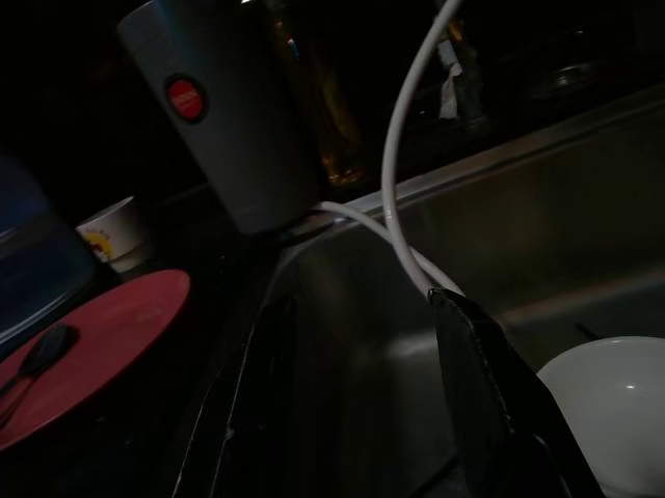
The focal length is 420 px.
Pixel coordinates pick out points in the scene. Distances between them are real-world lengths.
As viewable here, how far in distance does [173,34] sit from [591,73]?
437mm

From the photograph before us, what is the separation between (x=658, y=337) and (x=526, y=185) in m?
0.190

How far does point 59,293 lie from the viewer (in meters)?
0.548

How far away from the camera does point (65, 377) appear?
1.145ft

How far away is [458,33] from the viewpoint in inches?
17.51

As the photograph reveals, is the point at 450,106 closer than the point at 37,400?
No

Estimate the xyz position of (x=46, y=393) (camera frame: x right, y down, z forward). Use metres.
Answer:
(-0.230, 0.128, 0.335)

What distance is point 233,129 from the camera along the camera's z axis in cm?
43.1

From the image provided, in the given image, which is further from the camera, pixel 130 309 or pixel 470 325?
pixel 130 309

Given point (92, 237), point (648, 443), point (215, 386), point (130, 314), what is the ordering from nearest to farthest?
point (215, 386) → point (648, 443) → point (130, 314) → point (92, 237)

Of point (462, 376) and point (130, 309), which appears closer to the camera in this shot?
point (462, 376)

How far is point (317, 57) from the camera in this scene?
0.464m

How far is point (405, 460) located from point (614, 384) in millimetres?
196

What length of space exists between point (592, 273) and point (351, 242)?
0.888ft

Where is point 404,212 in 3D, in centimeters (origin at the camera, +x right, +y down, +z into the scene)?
(8.2, -2.8, 46.7)

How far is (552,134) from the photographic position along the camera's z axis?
0.425 meters

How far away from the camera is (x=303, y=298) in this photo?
45.6cm

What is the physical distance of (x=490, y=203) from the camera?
452 millimetres

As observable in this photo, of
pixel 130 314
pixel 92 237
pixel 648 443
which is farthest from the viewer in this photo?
pixel 92 237

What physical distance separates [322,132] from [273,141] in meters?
0.067

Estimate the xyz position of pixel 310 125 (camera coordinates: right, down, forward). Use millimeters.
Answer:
(-24, -128, 482)

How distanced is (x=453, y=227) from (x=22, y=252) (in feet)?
1.733

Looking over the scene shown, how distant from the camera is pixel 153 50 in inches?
16.02
